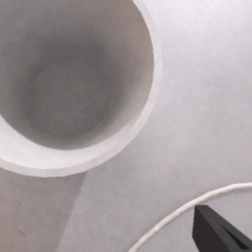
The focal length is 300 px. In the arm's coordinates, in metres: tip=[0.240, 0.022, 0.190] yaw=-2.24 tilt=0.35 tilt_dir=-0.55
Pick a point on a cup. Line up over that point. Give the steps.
Cup: pixel (48, 64)
Going straight down, the gripper lands at: (90, 183)
Gap right in the picture ≈ -0.027 m
Gap up in the picture ≈ 0.083 m
Picture right, in the arm's axes = (cos(yaw), sin(yaw)) = (cos(-2.24), sin(-2.24)) = (-0.620, -0.784)
Picture up, in the arm's axes = (-sin(yaw), cos(yaw)) = (0.784, -0.620)
Move = gap right × picture right + gap up × picture up = -0.027 × (-0.620, -0.784) + 0.083 × (0.784, -0.620) = (0.082, -0.030) m
New position = tip + move = (0.240, 0.022) + (0.082, -0.030) = (0.322, -0.008) m
Distance to move = √(0.082² + (-0.030)²) = 0.087 m
Lined up to begin with (within 0.02 m)? 0.087 ≥ 0.02, so no
